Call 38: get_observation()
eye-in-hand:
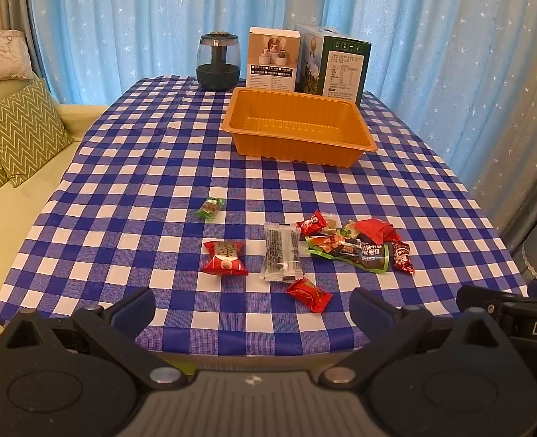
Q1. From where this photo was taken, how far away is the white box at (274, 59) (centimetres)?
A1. 71.1 cm

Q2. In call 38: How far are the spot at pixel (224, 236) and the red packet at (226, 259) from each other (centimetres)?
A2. 7.2 cm

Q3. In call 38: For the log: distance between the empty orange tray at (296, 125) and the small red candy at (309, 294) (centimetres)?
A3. 44.1 cm

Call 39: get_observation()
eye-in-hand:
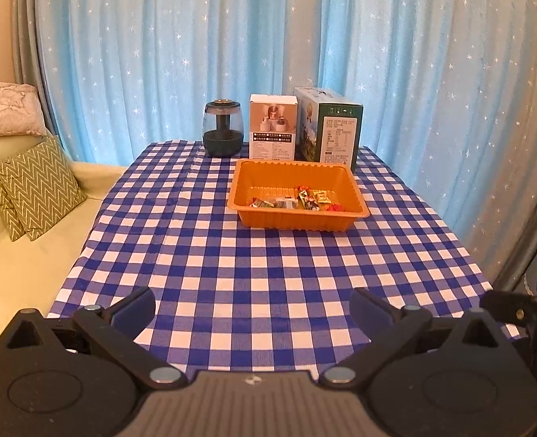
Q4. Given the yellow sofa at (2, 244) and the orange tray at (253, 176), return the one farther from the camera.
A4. the yellow sofa

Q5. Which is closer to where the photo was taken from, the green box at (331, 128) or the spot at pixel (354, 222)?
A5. the spot at pixel (354, 222)

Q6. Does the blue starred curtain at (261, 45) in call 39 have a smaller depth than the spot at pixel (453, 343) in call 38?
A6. no

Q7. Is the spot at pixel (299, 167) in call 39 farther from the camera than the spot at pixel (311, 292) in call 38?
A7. yes

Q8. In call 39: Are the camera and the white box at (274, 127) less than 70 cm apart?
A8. no

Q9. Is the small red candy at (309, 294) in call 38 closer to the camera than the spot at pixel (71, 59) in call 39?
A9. yes

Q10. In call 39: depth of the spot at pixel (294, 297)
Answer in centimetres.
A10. 46.5 cm

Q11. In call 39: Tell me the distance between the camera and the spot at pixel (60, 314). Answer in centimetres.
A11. 37.9 cm

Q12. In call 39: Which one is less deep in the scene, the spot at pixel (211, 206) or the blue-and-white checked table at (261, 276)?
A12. the blue-and-white checked table at (261, 276)

